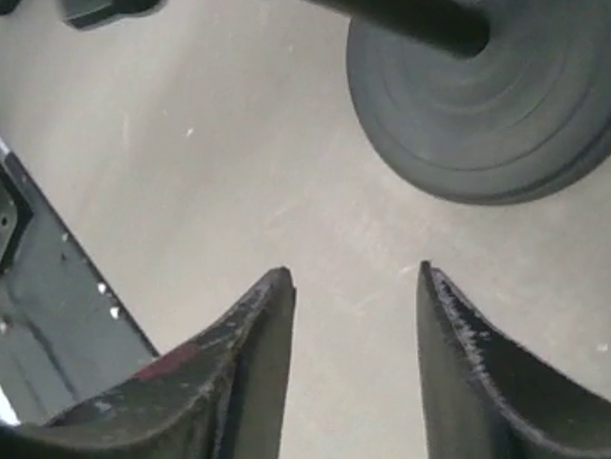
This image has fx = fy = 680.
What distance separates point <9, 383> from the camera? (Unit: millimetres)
433mm
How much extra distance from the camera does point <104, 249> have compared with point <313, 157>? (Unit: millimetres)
95mm
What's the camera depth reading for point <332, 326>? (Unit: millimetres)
282mm
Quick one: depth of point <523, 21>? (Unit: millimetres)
213mm
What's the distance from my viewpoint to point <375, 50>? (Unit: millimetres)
254mm
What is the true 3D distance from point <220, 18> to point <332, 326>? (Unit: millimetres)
154mm
